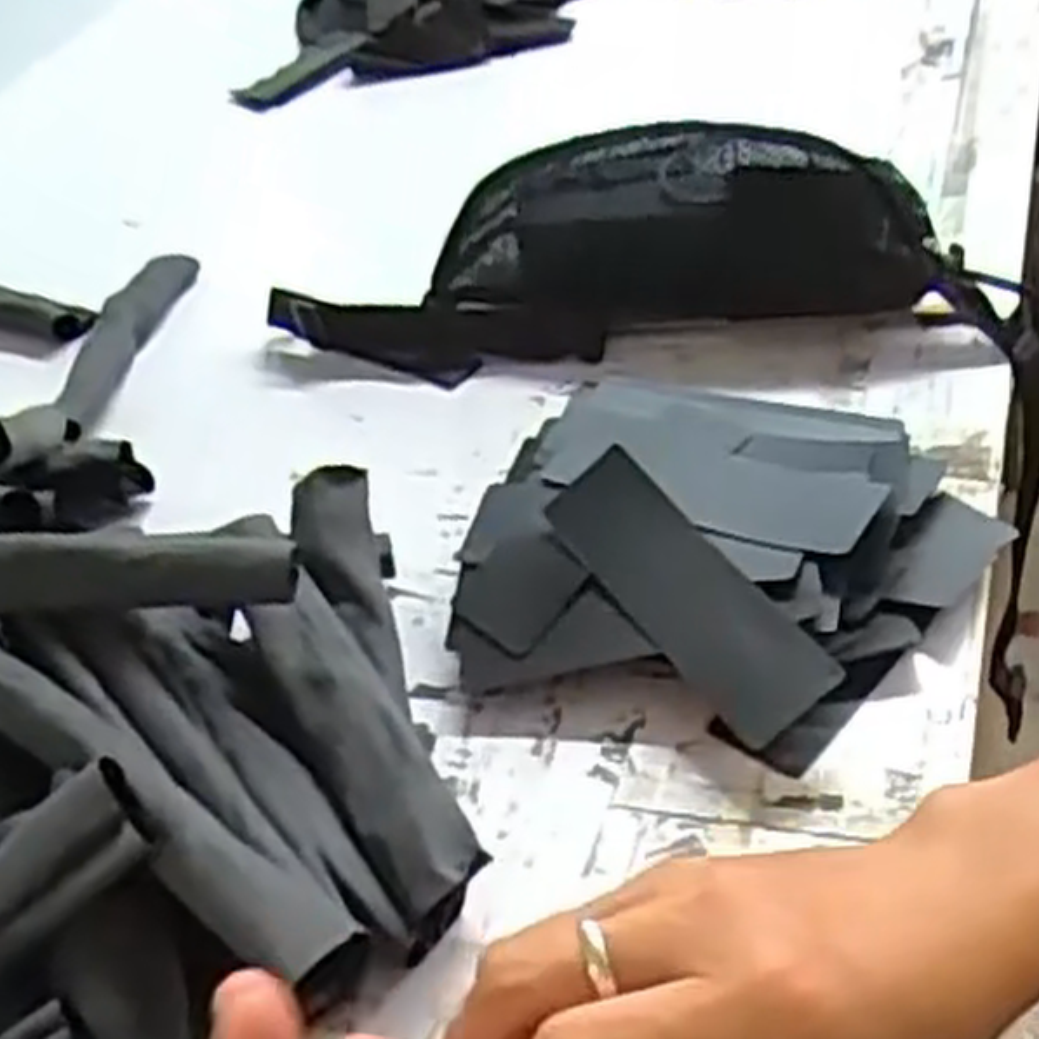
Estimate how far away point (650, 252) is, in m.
0.69
